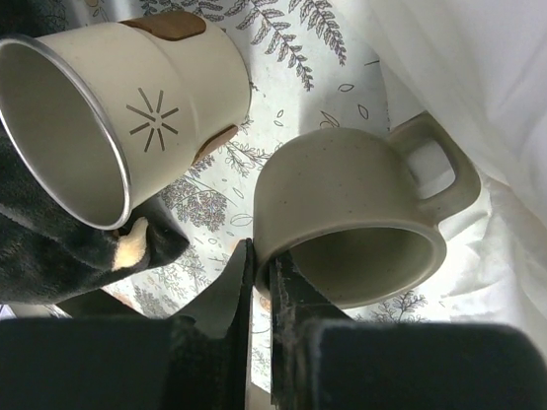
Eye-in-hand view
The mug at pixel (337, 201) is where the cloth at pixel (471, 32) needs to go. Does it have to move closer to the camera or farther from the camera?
farther
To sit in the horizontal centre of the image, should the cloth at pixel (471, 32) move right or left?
left
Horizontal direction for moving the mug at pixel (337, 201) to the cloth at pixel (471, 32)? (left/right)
right
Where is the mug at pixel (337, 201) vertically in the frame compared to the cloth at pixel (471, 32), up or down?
down
